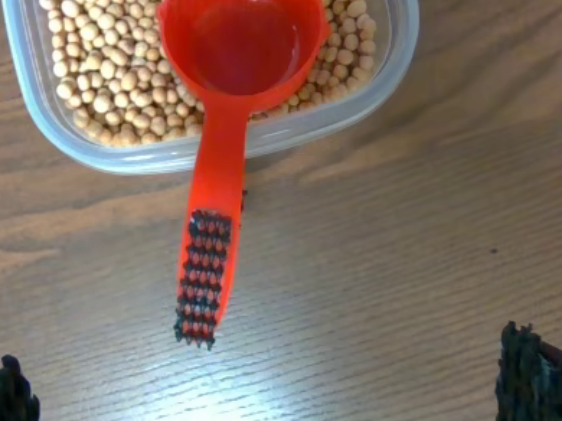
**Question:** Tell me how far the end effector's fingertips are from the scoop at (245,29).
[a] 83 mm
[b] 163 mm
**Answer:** [b]

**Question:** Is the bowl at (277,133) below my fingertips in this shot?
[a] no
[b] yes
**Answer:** [a]

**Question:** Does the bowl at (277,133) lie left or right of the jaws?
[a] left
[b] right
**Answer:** [b]

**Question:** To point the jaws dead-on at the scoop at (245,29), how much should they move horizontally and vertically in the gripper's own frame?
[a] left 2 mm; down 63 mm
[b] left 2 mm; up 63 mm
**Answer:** [b]

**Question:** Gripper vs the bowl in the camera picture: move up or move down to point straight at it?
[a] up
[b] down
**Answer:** [a]

